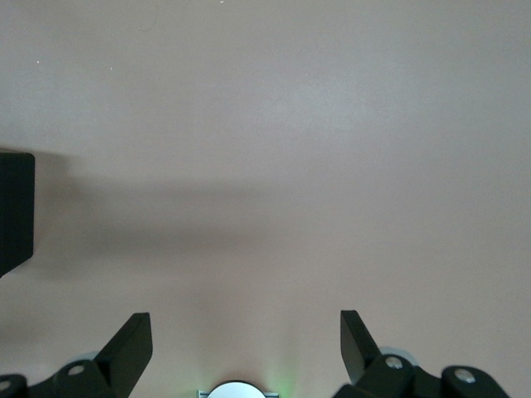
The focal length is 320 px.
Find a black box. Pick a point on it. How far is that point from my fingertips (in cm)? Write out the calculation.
Where the fingertips would meet: pixel (246, 317), depth ≈ 16.4 cm
Black box: pixel (17, 166), depth ≈ 59.9 cm
Ahead = object depth − fingertip depth = 59.9 − 16.4 = 43.5 cm
Right of the fingertips ≈ -46.0 cm
Down from the fingertips ≈ -12.4 cm
Total distance = √(ahead² + right² + down²) = √(43.5² + (-46.0)² + (-12.4)²) = 64.5 cm
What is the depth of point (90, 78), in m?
0.612
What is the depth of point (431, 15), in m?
0.577
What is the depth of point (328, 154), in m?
0.628
